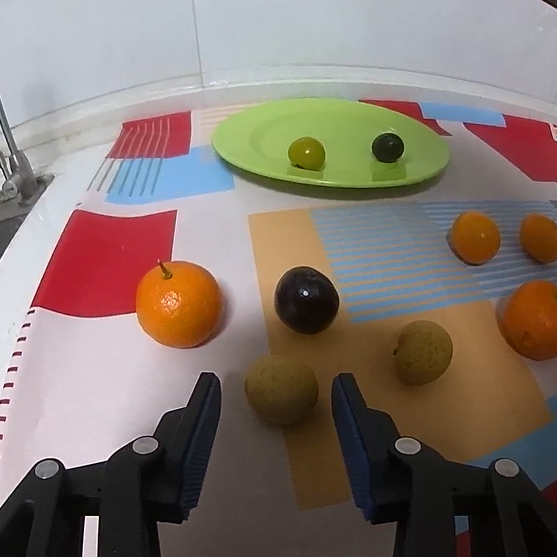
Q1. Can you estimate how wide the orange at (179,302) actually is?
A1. 4 centimetres.

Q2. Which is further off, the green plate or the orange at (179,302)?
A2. The green plate.

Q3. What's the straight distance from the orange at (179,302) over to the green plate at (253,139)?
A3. 22 centimetres.

